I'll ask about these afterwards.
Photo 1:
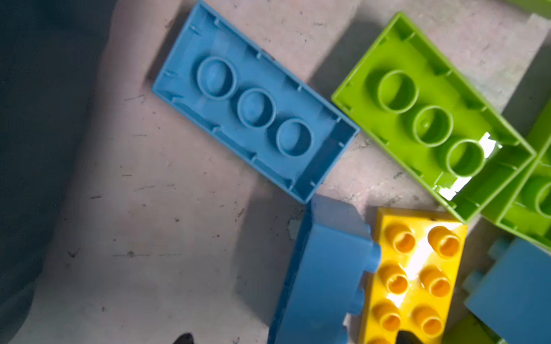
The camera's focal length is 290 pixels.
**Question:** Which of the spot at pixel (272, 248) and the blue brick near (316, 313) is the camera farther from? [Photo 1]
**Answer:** The spot at pixel (272, 248)

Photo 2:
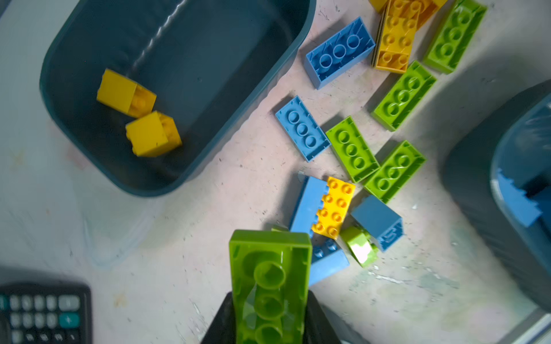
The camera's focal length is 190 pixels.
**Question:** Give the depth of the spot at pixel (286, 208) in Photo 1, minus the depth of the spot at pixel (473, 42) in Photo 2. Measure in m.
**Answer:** -0.09 meters

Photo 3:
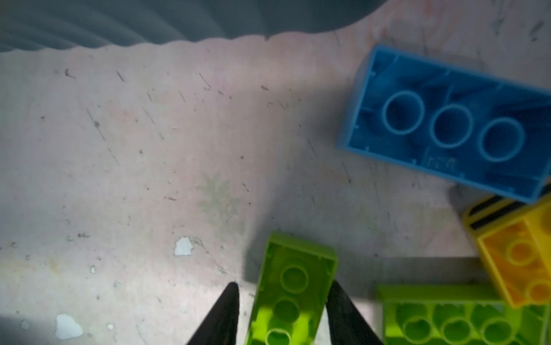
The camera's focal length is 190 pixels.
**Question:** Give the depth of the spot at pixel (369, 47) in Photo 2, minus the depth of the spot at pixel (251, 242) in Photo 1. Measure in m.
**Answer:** 0.08 meters

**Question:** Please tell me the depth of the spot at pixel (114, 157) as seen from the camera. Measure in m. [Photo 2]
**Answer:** 0.20 meters

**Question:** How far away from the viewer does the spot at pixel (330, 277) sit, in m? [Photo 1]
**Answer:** 0.09 meters

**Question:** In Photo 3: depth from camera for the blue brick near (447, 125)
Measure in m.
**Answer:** 0.07 meters

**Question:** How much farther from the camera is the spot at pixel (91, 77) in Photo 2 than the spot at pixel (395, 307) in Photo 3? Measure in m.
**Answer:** 0.12 meters

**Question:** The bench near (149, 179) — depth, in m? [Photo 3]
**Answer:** 0.10 meters

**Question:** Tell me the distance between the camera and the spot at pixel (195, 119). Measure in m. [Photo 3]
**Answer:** 0.09 meters

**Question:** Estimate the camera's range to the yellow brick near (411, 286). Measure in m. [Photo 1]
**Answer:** 0.11 meters

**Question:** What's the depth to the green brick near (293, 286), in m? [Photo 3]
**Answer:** 0.09 meters

